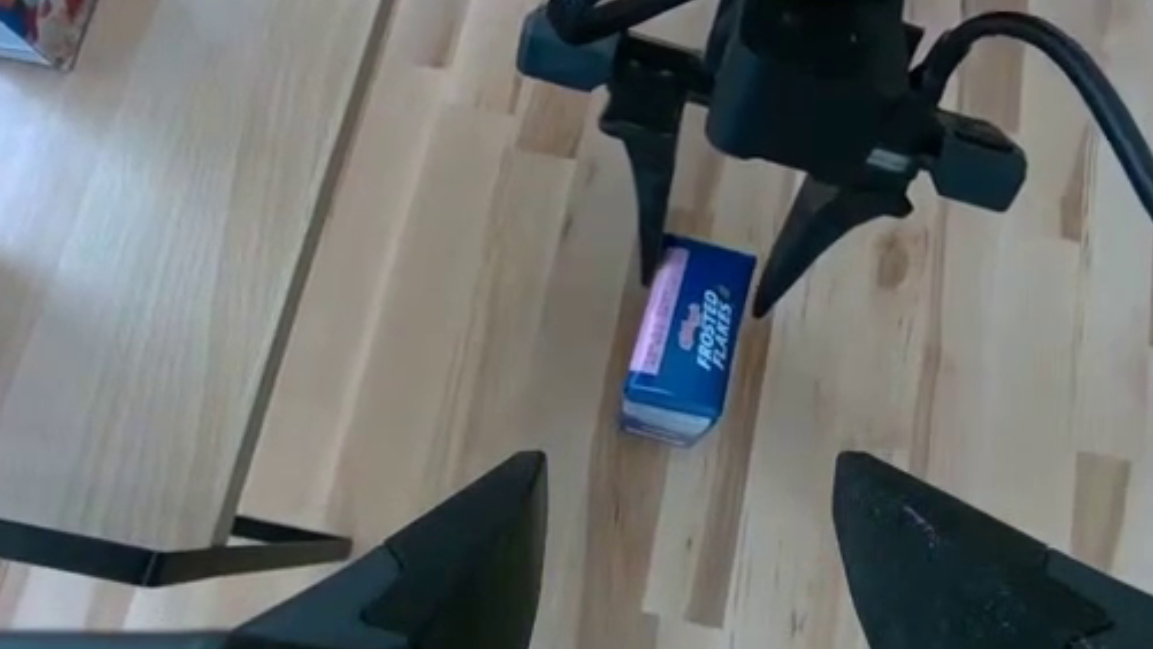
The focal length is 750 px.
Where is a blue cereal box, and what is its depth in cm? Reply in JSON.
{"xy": [677, 385], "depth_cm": 29.8}
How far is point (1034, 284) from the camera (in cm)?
44.3
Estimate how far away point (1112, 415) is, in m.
0.427
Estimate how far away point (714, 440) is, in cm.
42.0
